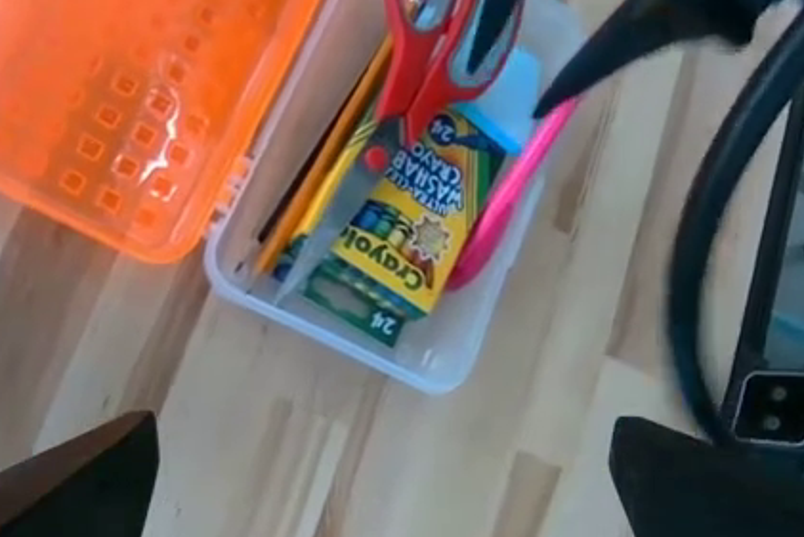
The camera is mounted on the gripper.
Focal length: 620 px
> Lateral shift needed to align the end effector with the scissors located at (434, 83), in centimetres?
right 3.2
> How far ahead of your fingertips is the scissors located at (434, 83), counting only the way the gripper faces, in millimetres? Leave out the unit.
210
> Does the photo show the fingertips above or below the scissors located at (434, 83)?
below
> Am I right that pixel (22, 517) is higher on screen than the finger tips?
no
